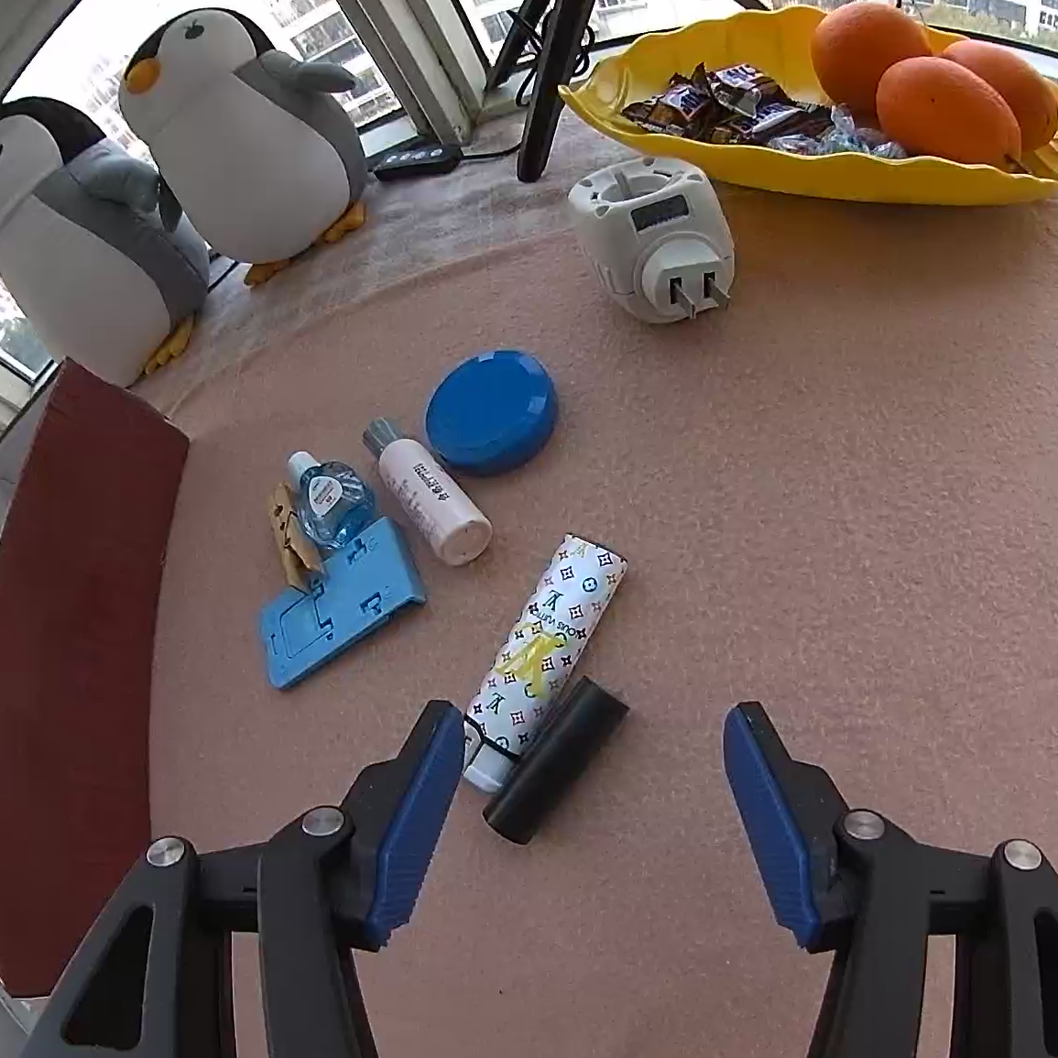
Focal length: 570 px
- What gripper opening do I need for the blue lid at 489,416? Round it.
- 2 inches
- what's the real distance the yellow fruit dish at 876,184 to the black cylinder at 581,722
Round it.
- 8 inches
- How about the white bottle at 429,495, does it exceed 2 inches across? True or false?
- False
